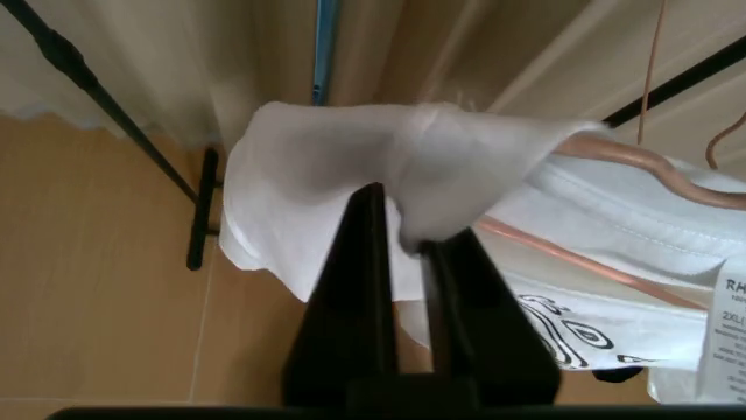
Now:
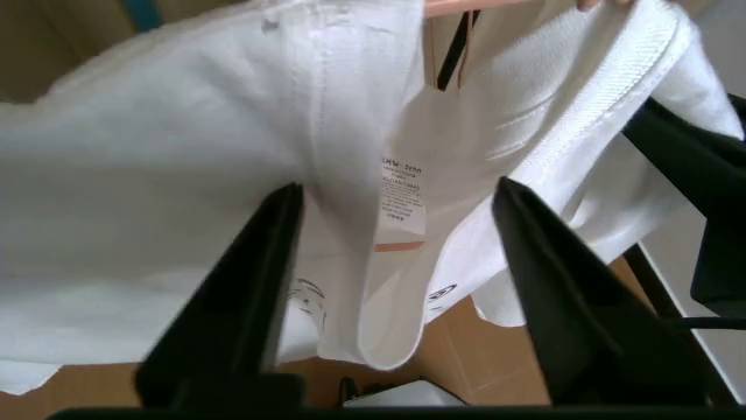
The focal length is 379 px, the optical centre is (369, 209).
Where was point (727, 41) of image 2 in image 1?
out of view
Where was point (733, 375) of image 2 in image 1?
out of view
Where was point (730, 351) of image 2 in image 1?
out of view
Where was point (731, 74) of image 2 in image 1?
out of view
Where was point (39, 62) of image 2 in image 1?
out of view
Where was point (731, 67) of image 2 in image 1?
out of view
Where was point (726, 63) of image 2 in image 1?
out of view
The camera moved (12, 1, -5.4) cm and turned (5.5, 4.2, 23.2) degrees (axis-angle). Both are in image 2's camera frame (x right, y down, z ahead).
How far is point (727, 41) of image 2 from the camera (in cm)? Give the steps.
Match in image 1: out of view, so can't triangulate
Depth by eye ≈ 86.1 cm
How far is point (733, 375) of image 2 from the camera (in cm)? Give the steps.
Match in image 1: out of view, so can't triangulate
Depth by eye ≈ 109.8 cm
